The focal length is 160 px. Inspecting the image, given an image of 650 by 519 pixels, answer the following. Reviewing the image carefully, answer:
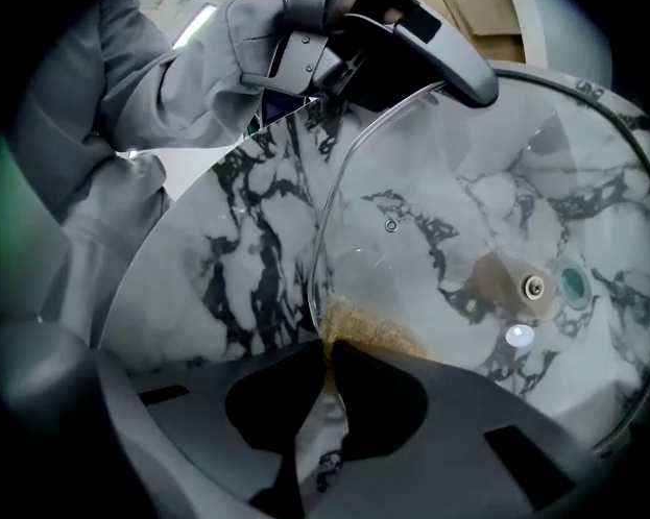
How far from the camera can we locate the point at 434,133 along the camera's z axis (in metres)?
0.150

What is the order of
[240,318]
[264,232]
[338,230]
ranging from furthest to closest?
1. [338,230]
2. [264,232]
3. [240,318]

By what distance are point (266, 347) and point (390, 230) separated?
7.37 inches

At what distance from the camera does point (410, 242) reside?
0.172 metres

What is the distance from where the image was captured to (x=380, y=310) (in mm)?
148

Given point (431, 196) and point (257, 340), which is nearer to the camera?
point (257, 340)

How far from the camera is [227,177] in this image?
78 millimetres

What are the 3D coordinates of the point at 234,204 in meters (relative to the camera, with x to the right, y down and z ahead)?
(-0.052, -0.031, 0.081)

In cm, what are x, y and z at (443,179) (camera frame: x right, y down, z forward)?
(18.8, -12.9, 19.8)

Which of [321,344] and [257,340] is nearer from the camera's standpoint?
[257,340]

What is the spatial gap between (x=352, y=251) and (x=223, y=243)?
15.7 centimetres

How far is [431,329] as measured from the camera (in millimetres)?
115

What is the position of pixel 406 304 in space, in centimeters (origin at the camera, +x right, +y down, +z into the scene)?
(7.9, 4.4, 13.8)

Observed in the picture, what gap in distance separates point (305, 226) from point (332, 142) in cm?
14.5

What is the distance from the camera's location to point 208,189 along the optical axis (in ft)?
0.221

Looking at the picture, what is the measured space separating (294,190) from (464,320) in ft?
0.633

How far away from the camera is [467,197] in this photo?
16.2 centimetres

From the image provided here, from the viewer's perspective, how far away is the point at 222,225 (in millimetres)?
74

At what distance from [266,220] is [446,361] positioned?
0.582ft

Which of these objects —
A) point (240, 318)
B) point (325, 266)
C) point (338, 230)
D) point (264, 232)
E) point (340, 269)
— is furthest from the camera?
point (338, 230)

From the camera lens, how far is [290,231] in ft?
0.404

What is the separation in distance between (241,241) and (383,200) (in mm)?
221

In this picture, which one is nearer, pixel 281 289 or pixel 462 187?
pixel 281 289
